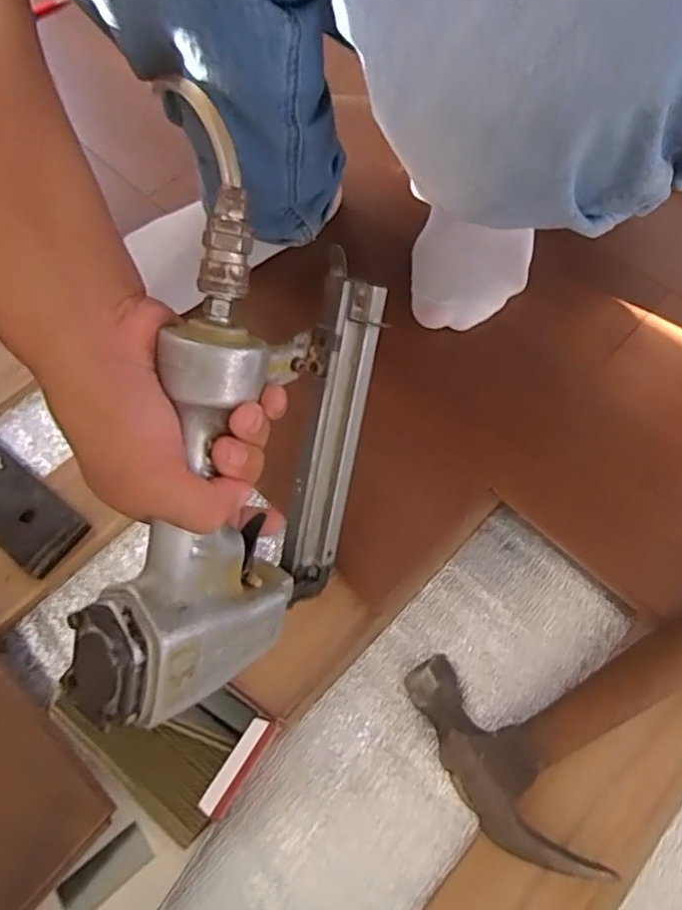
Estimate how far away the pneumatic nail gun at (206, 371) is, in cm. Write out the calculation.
Opposite edges: (241, 189), (76, 706)
Actual size ≈ 31.1 cm
Size in the image = √((241 − 76)² + (706 − 189)²) = 543 px
Focal length ≈ 600 px
Distance = focal length × actual size / size in the image = 600 × 31.1 / 543 = 34.4 cm
